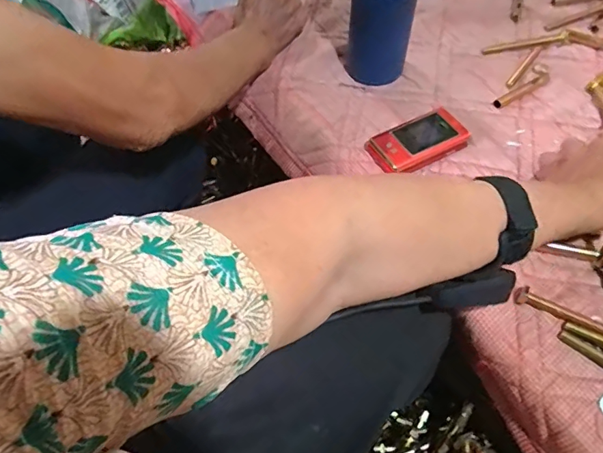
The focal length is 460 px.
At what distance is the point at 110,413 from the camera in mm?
152

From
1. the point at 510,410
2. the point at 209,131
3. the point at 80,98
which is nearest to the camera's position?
the point at 80,98

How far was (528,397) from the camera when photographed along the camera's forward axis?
0.386 m

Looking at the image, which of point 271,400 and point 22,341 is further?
point 271,400

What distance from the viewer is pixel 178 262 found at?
0.185m

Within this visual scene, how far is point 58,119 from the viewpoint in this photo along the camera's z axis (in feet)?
1.204

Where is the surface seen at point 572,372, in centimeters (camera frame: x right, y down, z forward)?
(22.8, 12.3, 38.7)

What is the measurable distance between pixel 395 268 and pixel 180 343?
0.508 ft

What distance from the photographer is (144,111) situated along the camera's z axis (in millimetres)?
409

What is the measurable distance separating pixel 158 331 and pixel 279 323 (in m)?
0.064

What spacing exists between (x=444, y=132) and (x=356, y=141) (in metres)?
0.098

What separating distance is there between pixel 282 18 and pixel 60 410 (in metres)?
0.583

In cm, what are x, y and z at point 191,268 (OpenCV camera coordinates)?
(-4.6, 1.7, 18.7)

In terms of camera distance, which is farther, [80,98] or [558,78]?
[558,78]

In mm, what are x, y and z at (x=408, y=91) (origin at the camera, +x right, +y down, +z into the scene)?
(135, -169, 586)

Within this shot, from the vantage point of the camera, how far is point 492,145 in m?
0.529

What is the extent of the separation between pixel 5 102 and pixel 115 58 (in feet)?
0.295

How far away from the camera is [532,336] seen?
40.3 centimetres

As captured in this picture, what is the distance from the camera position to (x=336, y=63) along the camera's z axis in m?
0.618

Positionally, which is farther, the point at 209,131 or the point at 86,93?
the point at 209,131

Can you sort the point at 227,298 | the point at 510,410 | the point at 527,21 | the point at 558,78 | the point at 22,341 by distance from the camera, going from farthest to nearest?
the point at 527,21 > the point at 558,78 > the point at 510,410 > the point at 227,298 > the point at 22,341

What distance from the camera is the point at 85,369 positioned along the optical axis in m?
0.144

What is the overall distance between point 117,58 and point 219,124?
2.195 ft
